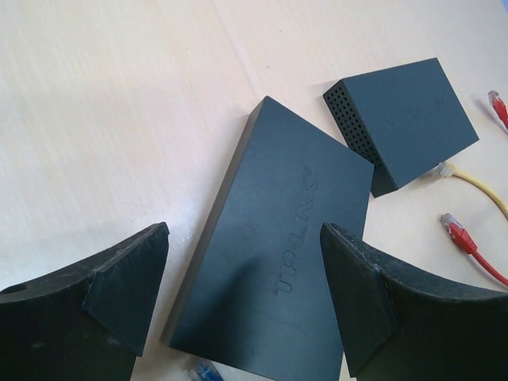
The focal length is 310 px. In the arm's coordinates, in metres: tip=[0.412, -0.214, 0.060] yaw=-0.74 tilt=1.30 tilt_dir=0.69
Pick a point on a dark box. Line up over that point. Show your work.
Dark box: at (252, 311)
Where the gripper would land: (227, 238)
Offset right in the picture ≈ 0.016 m
Offset up in the picture ≈ -0.037 m
Picture right, in the arm's axes = (cos(yaw), sin(yaw)) = (cos(-0.74), sin(-0.74)) = (0.738, -0.674)
Picture up, in the arm's axes = (-sin(yaw), cos(yaw)) = (0.674, 0.738)
Move = offset right × picture right + offset up × picture up = 0.016 × (0.738, -0.674) + (-0.037) × (0.674, 0.738) = (-0.013, -0.038) m
New position = tip + move = (0.412, -0.214) + (-0.013, -0.038) = (0.399, -0.252) m
Length of the move = √((-0.013)² + (-0.038)²) = 0.040 m
Lined up before moving (within 0.02 m)? 0.040 ≥ 0.02, so no
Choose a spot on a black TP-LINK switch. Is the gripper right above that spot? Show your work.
Black TP-LINK switch: at (399, 115)
Where the gripper would land: (227, 238)
Offset right in the picture ≈ 0.156 m
Offset up in the picture ≈ 0.125 m
Picture right, in the arm's axes = (cos(yaw), sin(yaw)) = (cos(-0.74), sin(-0.74)) = (0.738, -0.674)
Picture up, in the arm's axes = (-sin(yaw), cos(yaw)) = (0.674, 0.738)
Move = offset right × picture right + offset up × picture up = 0.156 × (0.738, -0.674) + 0.125 × (0.674, 0.738) = (0.199, -0.013) m
New position = tip + move = (0.412, -0.214) + (0.199, -0.013) = (0.611, -0.227) m
Length of the move = √(0.199² + (-0.013)²) = 0.199 m
Lined up (within 0.02 m)? 0.199 ≥ 0.02, so no
